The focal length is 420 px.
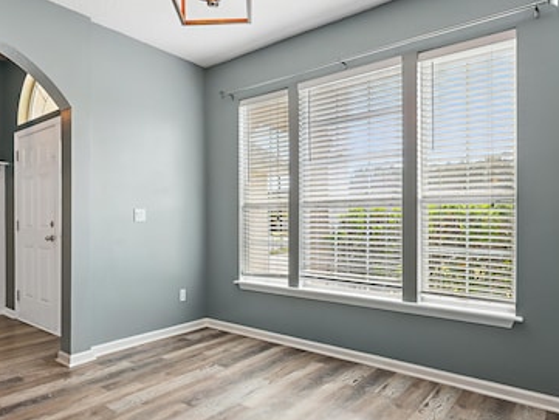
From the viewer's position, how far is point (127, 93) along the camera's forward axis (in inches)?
144

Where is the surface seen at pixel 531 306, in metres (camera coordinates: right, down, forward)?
(1.50, 0.58, 2.64)

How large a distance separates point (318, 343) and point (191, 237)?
1654mm

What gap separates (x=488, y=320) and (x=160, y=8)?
126 inches

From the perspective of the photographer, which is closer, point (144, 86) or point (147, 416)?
point (147, 416)

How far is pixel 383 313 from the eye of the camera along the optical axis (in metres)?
3.21

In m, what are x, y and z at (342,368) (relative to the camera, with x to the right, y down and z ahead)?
(0.46, 1.19, 3.17)

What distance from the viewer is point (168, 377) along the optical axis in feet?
9.44

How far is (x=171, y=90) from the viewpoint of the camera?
4.06m

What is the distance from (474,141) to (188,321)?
3.02 metres

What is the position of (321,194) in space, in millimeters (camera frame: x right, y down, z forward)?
(337, -128, 3603)

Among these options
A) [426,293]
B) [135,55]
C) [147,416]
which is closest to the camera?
[147,416]

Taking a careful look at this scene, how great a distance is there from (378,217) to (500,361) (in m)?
1.22

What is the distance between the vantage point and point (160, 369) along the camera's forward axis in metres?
3.02

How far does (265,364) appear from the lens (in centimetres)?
320

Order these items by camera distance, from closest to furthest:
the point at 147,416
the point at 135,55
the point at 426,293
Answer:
the point at 147,416, the point at 426,293, the point at 135,55

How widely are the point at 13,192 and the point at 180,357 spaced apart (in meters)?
3.00

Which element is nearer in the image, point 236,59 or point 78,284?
point 78,284

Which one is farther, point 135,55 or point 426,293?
point 135,55

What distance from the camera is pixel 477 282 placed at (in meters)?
2.86

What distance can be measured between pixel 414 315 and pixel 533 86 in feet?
5.39

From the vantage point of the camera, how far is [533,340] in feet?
8.63

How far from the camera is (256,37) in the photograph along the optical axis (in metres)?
3.77
